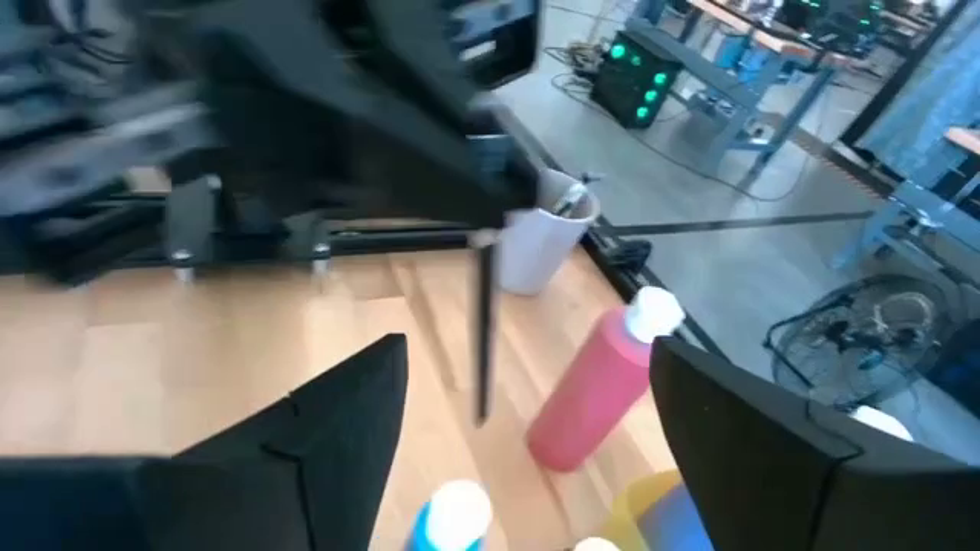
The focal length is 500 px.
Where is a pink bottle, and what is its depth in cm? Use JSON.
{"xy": [604, 383], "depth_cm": 30.7}
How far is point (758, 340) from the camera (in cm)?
198.4
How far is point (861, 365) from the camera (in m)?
1.51
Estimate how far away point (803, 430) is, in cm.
6.5
